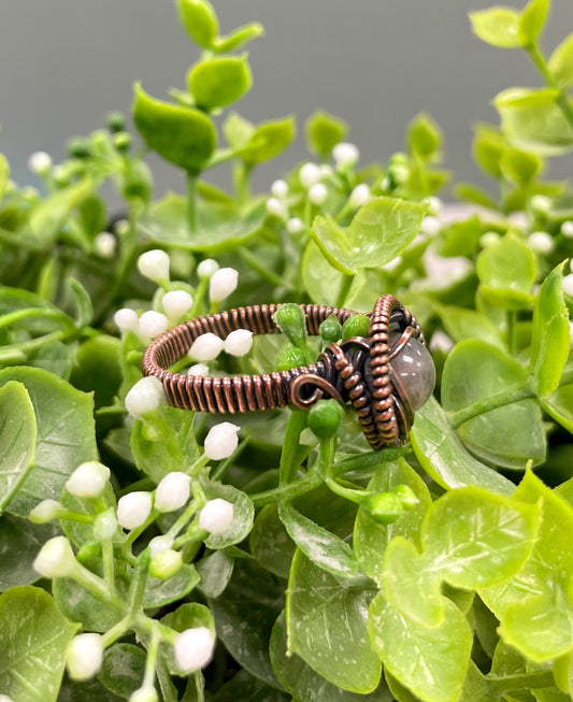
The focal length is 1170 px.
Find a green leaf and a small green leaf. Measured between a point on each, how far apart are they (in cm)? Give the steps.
Green leaf: at (330, 627), depth ≈ 10.8 cm
Small green leaf: at (549, 334), depth ≈ 11.3 cm
Difference across the image ≈ 3.4 cm
Depth difference = 11.3 − 10.8 = 0.5 cm
Distance = √(difference across the image² + depth difference²) = √(3.4² + 0.5²) = 3.4 cm
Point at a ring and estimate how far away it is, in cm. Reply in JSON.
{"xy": [335, 372], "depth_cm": 10.9}
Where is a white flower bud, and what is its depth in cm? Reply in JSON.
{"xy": [84, 656], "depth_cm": 9.6}
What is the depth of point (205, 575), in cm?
11.4
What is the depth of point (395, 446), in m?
0.11
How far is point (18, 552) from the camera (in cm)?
11.8
